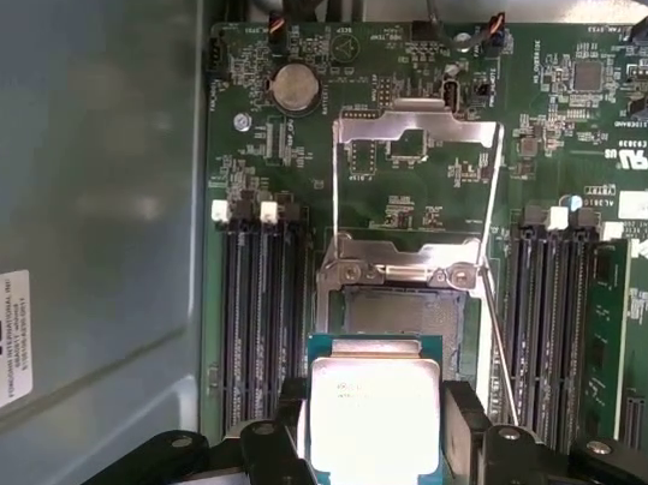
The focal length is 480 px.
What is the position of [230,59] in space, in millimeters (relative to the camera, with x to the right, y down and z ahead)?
(-41, -81, 211)

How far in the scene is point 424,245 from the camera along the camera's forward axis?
193mm

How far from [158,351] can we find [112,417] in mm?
33

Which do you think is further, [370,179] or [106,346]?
[370,179]

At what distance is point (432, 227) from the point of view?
20.3cm

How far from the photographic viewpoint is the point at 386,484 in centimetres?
15.1

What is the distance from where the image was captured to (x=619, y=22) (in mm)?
205

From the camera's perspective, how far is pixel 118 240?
15.1 centimetres

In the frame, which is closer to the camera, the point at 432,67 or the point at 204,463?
the point at 204,463

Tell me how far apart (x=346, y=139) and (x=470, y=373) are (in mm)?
112

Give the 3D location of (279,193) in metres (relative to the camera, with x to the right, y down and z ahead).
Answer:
(-0.019, -0.021, 0.210)

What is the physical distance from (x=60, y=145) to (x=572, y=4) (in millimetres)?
213

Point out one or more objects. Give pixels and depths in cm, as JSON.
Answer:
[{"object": "cpu cover", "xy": [415, 123], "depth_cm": 17.0}, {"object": "thin locking lever", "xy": [500, 352], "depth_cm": 20.0}]

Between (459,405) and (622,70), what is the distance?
0.512ft

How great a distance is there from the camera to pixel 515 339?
198 millimetres

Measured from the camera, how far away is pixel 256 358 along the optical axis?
0.695ft

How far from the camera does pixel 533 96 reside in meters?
0.196

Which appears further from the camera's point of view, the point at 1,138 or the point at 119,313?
the point at 119,313
